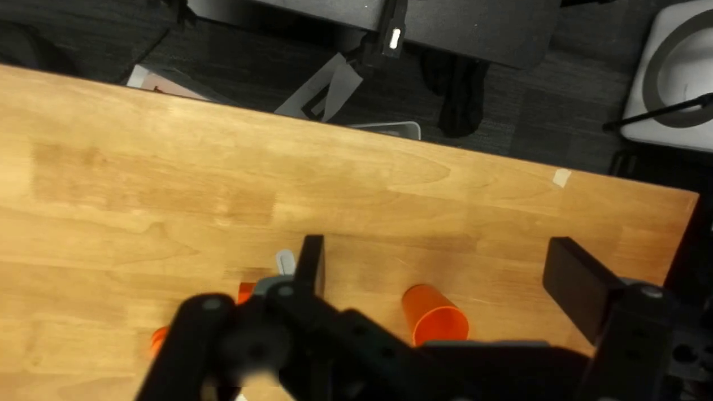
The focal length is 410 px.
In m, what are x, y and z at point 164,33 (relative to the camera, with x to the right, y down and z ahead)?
(-0.535, -0.464, 1.156)

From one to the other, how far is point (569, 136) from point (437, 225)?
1.133m

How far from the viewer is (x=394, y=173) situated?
0.548 m

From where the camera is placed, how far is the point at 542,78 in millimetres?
1399

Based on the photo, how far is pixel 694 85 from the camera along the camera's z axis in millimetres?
1224

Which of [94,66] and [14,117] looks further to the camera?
[94,66]

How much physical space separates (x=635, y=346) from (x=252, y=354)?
0.091 metres

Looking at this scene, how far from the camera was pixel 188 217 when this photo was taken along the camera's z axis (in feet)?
1.681

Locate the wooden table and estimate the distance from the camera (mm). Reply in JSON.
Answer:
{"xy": [356, 182], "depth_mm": 541}

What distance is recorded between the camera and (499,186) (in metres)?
0.582

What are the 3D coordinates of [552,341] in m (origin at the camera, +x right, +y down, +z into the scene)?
(0.322, 0.232, 0.678)

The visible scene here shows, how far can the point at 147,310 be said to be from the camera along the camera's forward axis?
534 millimetres

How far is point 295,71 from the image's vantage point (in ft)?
4.078

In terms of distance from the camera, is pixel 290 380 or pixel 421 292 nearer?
pixel 290 380

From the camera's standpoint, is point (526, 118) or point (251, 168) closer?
point (251, 168)

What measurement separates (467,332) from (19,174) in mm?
563

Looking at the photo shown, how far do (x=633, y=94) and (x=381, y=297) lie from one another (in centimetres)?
133.1

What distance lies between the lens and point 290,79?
124.7 cm

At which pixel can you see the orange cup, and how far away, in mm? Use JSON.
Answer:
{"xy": [426, 308], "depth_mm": 538}
